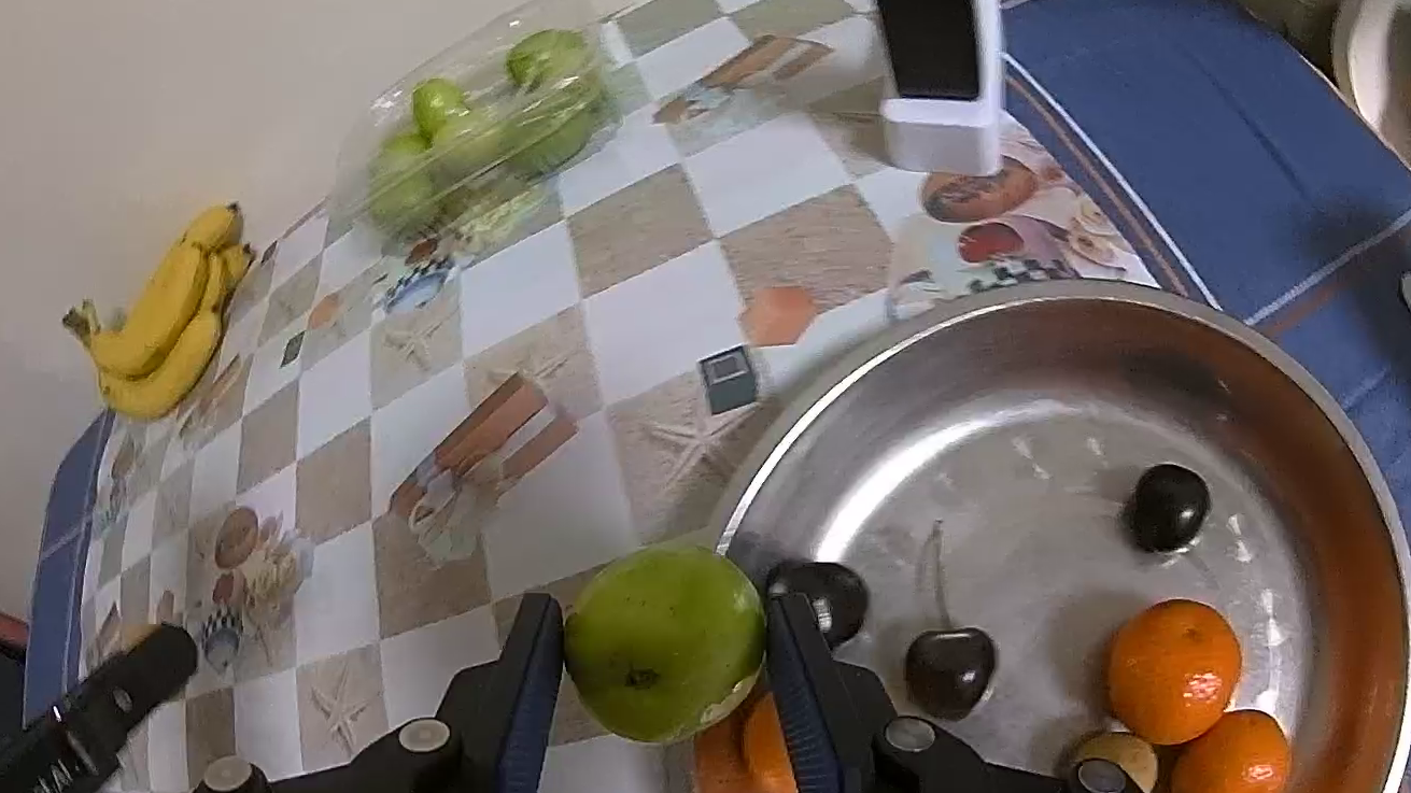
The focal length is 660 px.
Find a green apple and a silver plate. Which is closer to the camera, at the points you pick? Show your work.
Green apple: pixel (667, 640), depth ~ 10.9 cm
Silver plate: pixel (1039, 393), depth ~ 18.8 cm
Depths: 10.9 < 18.8
Answer: green apple
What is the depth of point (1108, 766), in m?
0.06
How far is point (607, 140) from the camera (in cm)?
34.0
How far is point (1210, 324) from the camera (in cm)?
14.6
